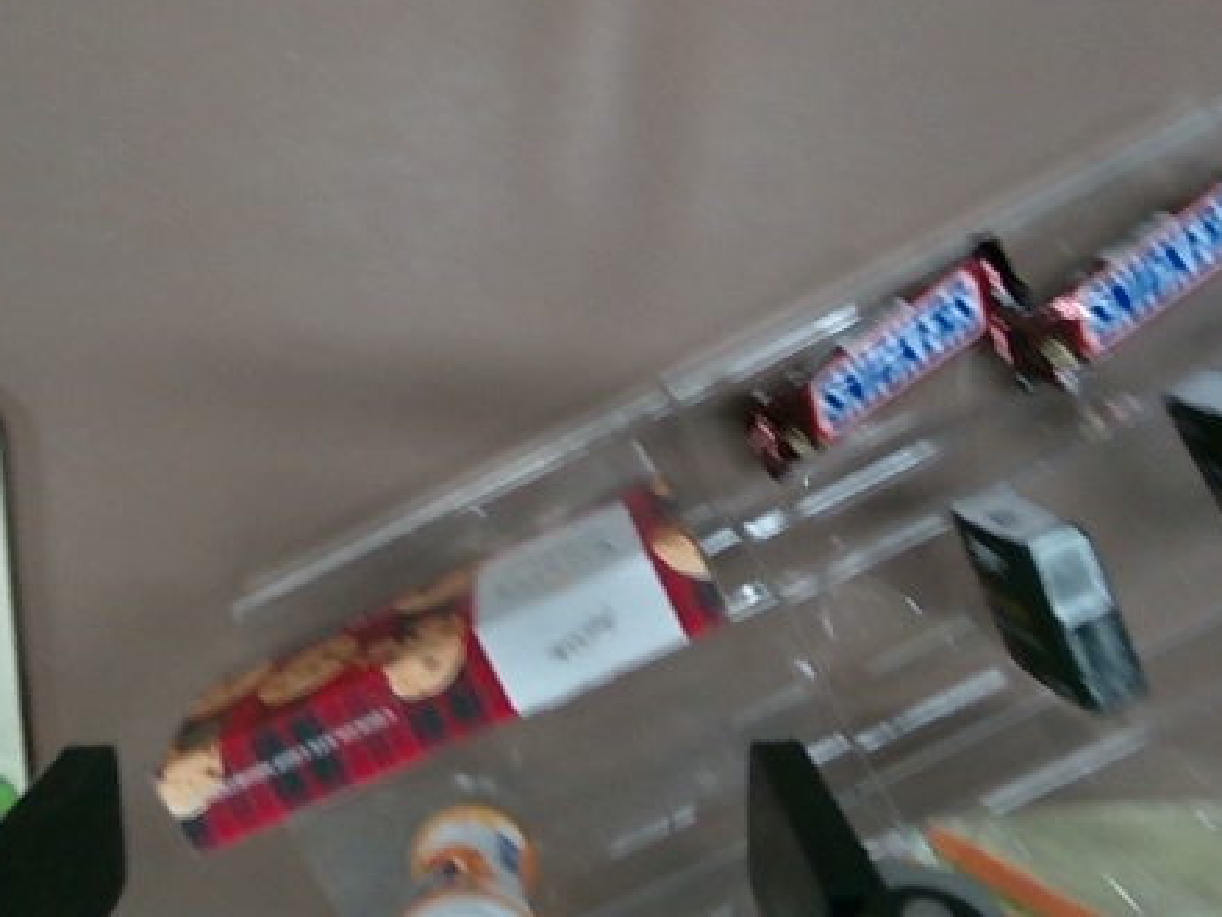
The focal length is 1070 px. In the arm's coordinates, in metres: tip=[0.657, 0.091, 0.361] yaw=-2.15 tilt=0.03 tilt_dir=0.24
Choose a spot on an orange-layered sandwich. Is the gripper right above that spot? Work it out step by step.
Orange-layered sandwich: at (1112, 862)
Where the gripper would land: (513, 413)
Offset right in the image ≈ 0.199 m
Offset up in the image ≈ -0.128 m
Image right, in the arm's axes = (cos(yaw), sin(yaw)) = (cos(-2.15), sin(-2.15)) = (-0.547, -0.837)
Image up, in the arm's axes = (-sin(yaw), cos(yaw)) = (0.837, -0.547)
Move = offset right × image right + offset up × image up = 0.199 × (-0.547, -0.837) + (-0.128) × (0.837, -0.547) = (-0.216, -0.097) m
Target = tip + move = (0.657, 0.091) + (-0.216, -0.097) = (0.441, -0.006) m
Length of the move = √((-0.216)² + (-0.097)²) = 0.237 m
Lined up (within 0.02 m)? 0.237 ≥ 0.02, so no
